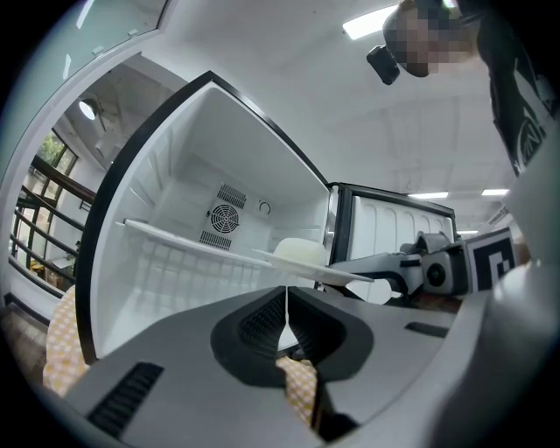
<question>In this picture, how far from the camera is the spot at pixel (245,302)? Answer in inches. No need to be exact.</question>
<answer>Roughly 3 inches.</answer>
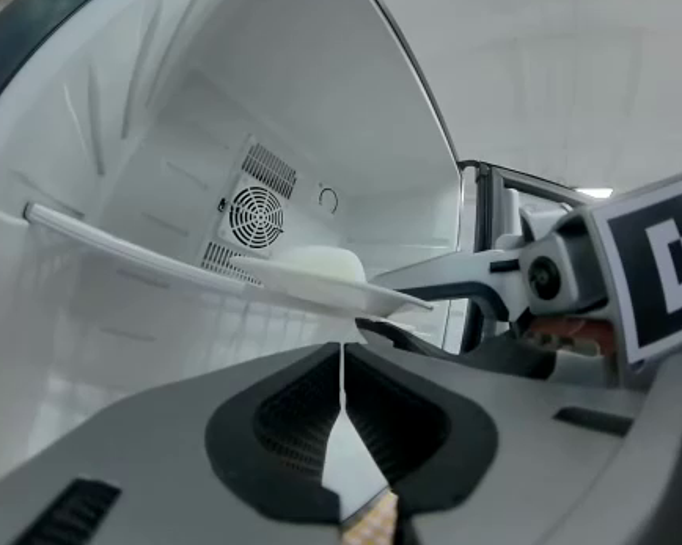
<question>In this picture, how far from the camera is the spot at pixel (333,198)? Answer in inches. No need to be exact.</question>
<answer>Roughly 16 inches.</answer>
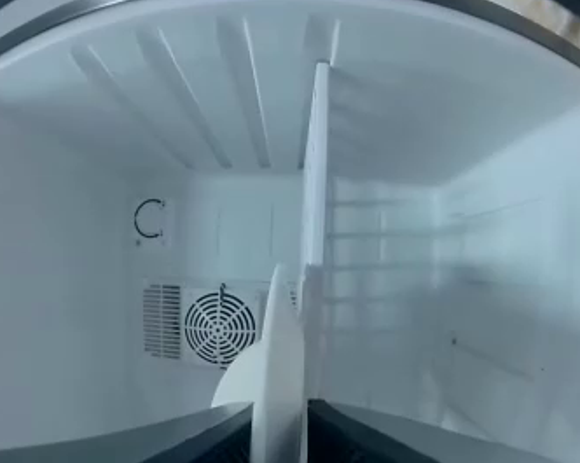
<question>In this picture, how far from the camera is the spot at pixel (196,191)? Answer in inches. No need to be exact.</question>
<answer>Roughly 12 inches.</answer>
